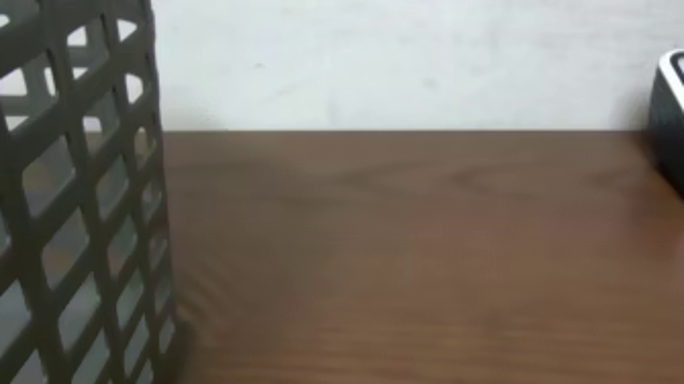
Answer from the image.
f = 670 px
What's the depth to the spot at (403, 262)? [mm] Spell it out. -> Four hundred twenty-nine millimetres.
Is the spot at (96, 88) farther from the camera than the spot at (176, 342), or is it the other way around? -> The spot at (176, 342).
Which is closer to the camera if you compare the spot at (180, 272) and the spot at (670, 176)? -> The spot at (180, 272).
Give the depth of the spot at (682, 154) relative to the camera. [mm] Spell it out. -> Four hundred seventy-four millimetres.
